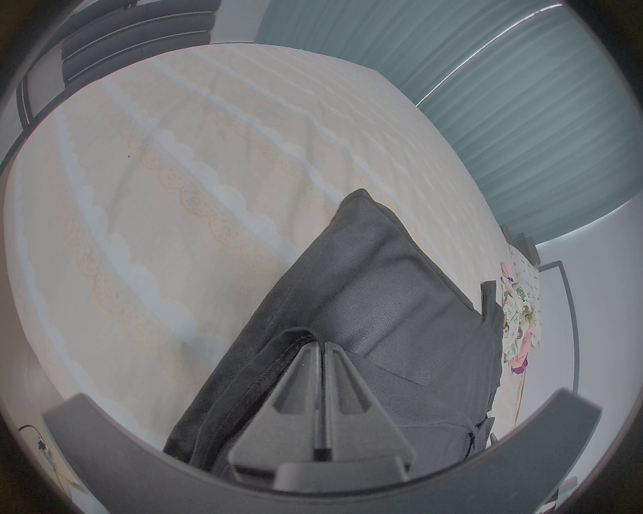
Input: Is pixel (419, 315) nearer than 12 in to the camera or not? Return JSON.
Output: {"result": true}
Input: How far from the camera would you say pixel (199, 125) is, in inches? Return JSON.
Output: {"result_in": 4.3}
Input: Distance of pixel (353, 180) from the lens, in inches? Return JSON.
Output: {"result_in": 7.0}
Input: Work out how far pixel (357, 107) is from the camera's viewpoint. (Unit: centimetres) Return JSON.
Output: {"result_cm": 27.1}
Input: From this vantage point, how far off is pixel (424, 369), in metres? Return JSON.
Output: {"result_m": 0.142}
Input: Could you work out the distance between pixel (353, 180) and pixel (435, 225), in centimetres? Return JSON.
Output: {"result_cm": 17.6}
